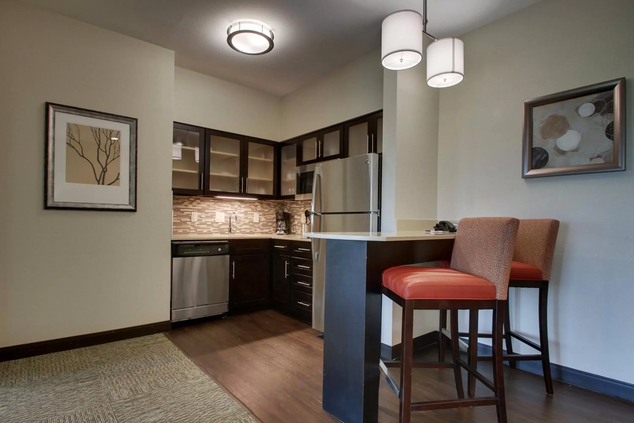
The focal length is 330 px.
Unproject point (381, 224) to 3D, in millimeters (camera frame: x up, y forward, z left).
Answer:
(-110, 2826, -556)

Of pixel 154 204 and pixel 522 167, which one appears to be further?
pixel 154 204

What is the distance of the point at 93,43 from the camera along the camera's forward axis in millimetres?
2832

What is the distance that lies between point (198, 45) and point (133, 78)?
686mm

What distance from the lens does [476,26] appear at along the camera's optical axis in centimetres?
280

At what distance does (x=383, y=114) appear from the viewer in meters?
3.00

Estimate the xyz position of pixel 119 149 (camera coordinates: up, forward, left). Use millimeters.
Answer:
(551, 2934, 1766)

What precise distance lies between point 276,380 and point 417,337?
4.13ft

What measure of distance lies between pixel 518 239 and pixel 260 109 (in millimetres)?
3384

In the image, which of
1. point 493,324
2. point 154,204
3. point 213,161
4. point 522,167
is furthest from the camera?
point 213,161

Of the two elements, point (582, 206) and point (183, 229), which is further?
point (183, 229)

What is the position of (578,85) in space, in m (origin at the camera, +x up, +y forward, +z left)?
(0.86, 2.25, -1.79)

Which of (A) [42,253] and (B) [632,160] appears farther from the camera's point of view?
(A) [42,253]

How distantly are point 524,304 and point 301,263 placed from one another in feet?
6.65

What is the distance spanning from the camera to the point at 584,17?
7.34 ft

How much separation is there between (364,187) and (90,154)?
237 centimetres

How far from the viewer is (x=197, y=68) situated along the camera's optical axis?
3.70m

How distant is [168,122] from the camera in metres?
3.22

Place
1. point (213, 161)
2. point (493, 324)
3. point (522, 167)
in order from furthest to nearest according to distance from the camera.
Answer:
point (213, 161), point (522, 167), point (493, 324)

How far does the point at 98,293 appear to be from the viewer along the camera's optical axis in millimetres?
2824

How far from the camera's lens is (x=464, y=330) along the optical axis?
2.85 meters

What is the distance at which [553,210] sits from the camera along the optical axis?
2334mm

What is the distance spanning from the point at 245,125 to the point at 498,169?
2943 mm
